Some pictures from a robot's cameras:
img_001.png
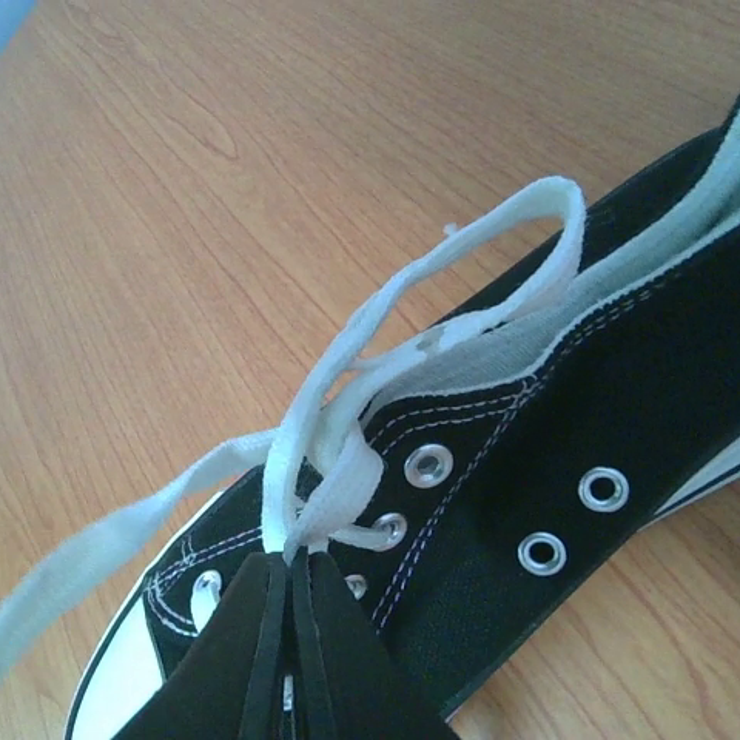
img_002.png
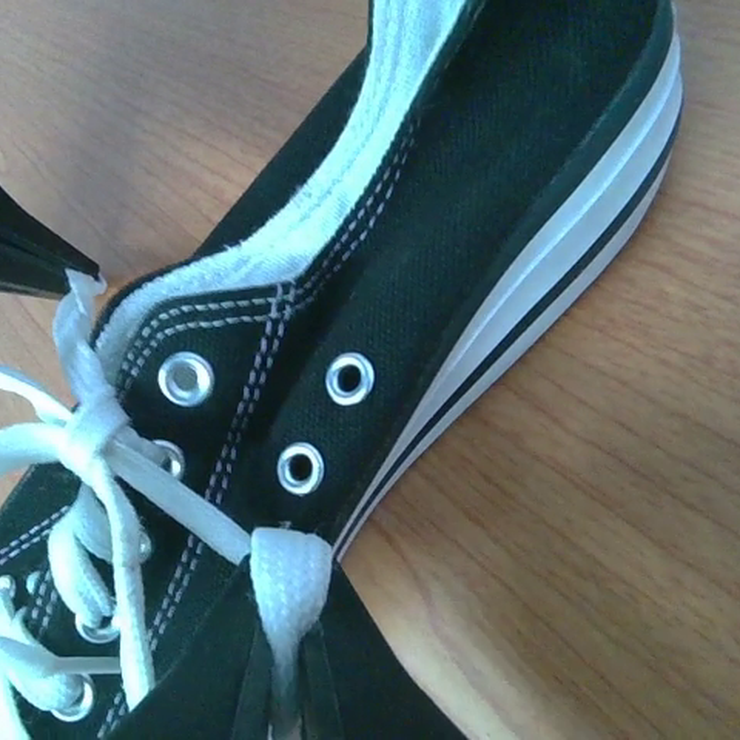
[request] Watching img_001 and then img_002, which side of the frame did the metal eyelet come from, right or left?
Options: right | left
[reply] right
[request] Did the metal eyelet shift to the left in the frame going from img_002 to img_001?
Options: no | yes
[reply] no
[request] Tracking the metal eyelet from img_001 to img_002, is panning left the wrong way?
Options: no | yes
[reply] no
